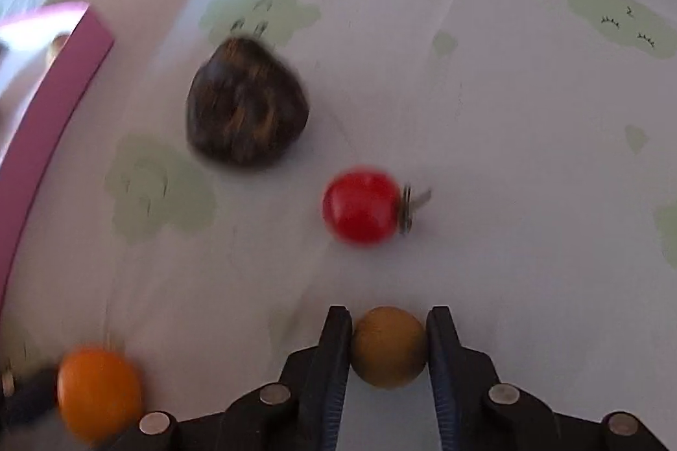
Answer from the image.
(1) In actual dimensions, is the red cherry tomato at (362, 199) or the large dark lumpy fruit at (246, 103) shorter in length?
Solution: the red cherry tomato
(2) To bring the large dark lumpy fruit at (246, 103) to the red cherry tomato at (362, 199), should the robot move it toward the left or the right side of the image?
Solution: right
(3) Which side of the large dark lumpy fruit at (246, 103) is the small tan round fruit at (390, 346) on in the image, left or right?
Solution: right
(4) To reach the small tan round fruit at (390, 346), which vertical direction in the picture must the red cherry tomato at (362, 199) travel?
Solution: down
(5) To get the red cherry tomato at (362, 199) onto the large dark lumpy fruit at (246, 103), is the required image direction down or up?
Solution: up
